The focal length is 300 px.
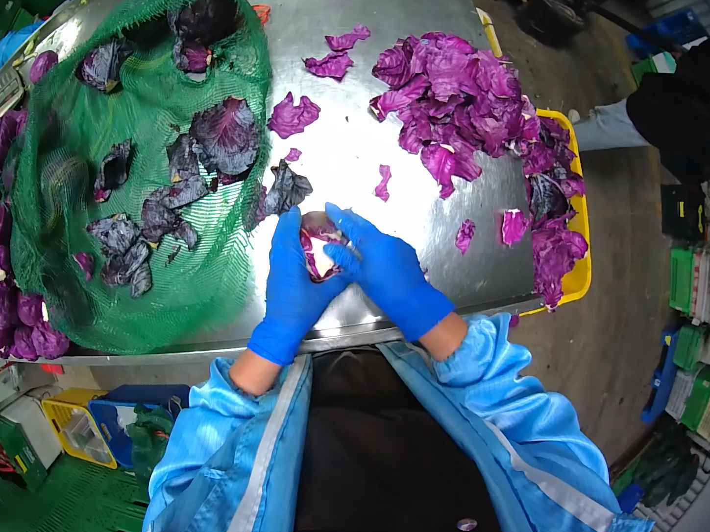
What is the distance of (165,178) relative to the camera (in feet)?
1.422

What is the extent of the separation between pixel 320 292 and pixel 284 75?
1.271 ft

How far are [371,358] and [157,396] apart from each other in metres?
1.566

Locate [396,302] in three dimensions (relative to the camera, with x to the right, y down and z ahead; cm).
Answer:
(4.4, 4.0, 32.0)

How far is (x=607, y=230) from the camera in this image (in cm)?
142.3

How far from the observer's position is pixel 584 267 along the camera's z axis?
0.757 metres

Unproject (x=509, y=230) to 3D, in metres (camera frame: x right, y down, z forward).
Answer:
(0.274, -0.065, 0.483)

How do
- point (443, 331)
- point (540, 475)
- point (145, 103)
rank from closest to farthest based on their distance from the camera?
1. point (540, 475)
2. point (443, 331)
3. point (145, 103)

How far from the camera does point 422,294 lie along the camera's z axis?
1.060 feet

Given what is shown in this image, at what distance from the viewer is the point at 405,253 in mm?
344

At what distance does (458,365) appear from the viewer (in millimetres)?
291

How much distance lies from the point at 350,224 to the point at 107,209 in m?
0.494

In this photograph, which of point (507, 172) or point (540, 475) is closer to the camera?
point (540, 475)

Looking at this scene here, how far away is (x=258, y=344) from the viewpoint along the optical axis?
1.083 feet

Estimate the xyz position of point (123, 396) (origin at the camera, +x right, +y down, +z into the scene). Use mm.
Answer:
(-1263, 699, 1158)

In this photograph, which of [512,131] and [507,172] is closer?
[512,131]

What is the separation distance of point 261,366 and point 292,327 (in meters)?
0.059

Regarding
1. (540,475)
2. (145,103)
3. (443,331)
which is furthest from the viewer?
(145,103)

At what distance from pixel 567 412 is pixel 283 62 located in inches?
26.20

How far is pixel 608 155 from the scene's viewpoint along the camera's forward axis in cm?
134.4

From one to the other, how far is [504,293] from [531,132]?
0.315 metres

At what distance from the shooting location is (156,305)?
43.5 centimetres

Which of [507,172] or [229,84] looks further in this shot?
[507,172]
